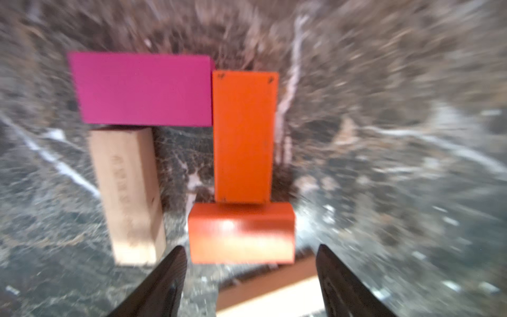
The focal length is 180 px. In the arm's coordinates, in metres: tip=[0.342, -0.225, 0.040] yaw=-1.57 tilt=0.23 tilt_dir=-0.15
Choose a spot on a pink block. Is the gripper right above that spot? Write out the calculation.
Pink block: at (138, 89)
Going straight down, the gripper lands at: (248, 247)
Error right in the picture ~ -0.049 m
Error up in the picture ~ 0.079 m
Picture right, in the arm's axes = (cos(yaw), sin(yaw)) = (cos(-1.57), sin(-1.57)) = (0.001, -1.000)
Picture up, in the arm's axes = (-sin(yaw), cos(yaw)) = (1.000, 0.001)
Move = error right * picture right + error up * picture up = -0.049 * (0.001, -1.000) + 0.079 * (1.000, 0.001) = (0.079, 0.049) m
Target = tip + move = (0.342, -0.225) + (0.079, 0.049) = (0.421, -0.176) m
Distance to move = sqrt(0.079**2 + 0.049**2) = 0.093 m
Lined up (within 0.02 m)? 0.093 >= 0.02, so no
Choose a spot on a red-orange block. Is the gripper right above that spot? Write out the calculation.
Red-orange block: at (235, 232)
Going straight down, the gripper lands at: (248, 247)
Error right in the picture ~ -0.008 m
Error up in the picture ~ 0.009 m
Picture right, in the arm's axes = (cos(yaw), sin(yaw)) = (cos(-1.57), sin(-1.57)) = (0.001, -1.000)
Picture up, in the arm's axes = (-sin(yaw), cos(yaw)) = (1.000, 0.001)
Move = error right * picture right + error up * picture up = -0.008 * (0.001, -1.000) + 0.009 * (1.000, 0.001) = (0.009, 0.008) m
Target = tip + move = (0.342, -0.225) + (0.009, 0.008) = (0.351, -0.217) m
Distance to move = sqrt(0.009**2 + 0.008**2) = 0.012 m
Lined up (within 0.02 m)? 0.012 < 0.02, so yes
